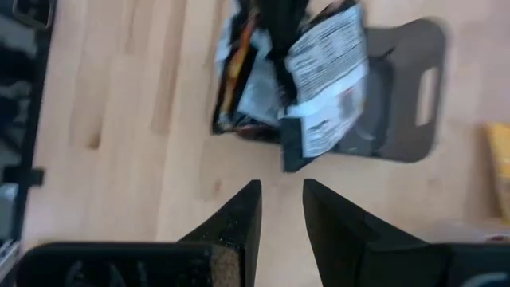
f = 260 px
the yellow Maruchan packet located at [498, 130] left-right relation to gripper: right
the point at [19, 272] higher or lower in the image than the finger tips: lower
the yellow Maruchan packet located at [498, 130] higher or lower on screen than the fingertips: higher
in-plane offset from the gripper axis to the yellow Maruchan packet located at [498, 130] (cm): right: 26.7 and down: 3.1
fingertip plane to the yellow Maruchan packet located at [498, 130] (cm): 18.4
